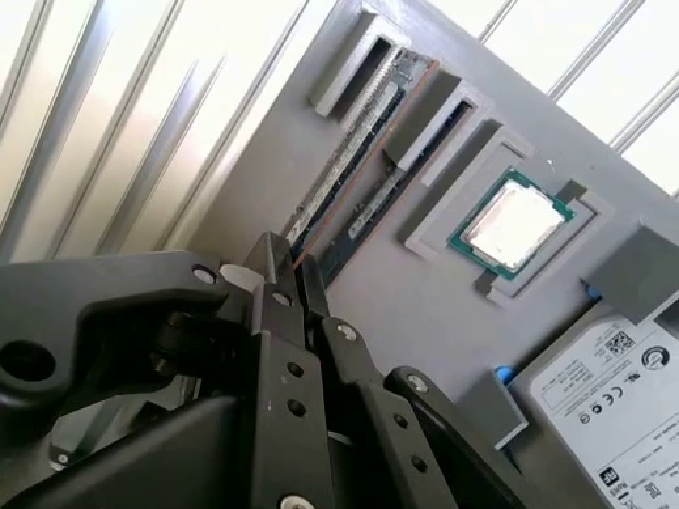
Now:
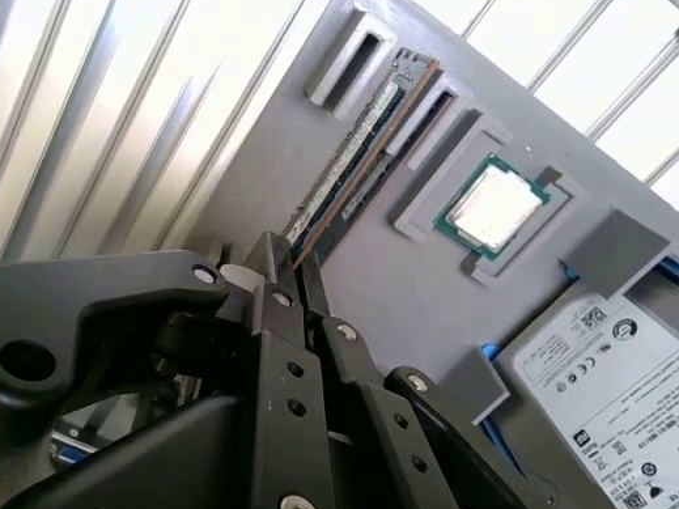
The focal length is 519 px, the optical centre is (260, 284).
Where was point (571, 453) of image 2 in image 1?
[597, 492]
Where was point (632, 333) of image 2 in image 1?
[664, 362]
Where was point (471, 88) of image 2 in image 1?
[491, 97]
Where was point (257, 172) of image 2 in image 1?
[256, 186]
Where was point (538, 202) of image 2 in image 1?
[560, 219]
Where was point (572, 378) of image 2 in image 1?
[596, 409]
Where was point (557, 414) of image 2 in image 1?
[581, 447]
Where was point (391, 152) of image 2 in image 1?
[403, 167]
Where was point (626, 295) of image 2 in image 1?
[656, 320]
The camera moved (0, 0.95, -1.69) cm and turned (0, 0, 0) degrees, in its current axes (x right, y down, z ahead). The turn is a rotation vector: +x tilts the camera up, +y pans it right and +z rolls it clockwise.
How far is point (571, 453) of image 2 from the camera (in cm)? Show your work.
Same point in image 1: (597, 492)
Lens distortion: small
With the camera's turn undone = (597, 492) rotated by (0, 0, 0) degrees = (597, 492)
Shift in y = 492 - 453 = 39 px
Pixels from centre = 492 - 284 = 208 px
Depth = (focal length · move down - pixels from centre · move ahead) / shift = (519 · 0.95 - 208 · (-1.69)) / 39 = (493.05 - (-351.52)) / 39 = 844.57 / 39 = 21.7 cm
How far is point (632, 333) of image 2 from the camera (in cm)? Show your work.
Same point in image 1: (664, 362)
Lens distortion: small
With the camera's turn undone = (664, 362) rotated by (0, 0, 0) degrees = (664, 362)
Shift in x = 664 - 632 = 32 px
Pixels from centre = 664 - 260 = 404 px
Depth = (focal length · move right - pixels from centre · move ahead) / shift = (519 · 0 - 404 · (-1.69)) / 32 = (0 - (-682.76)) / 32 = 682.76 / 32 = 21.3 cm
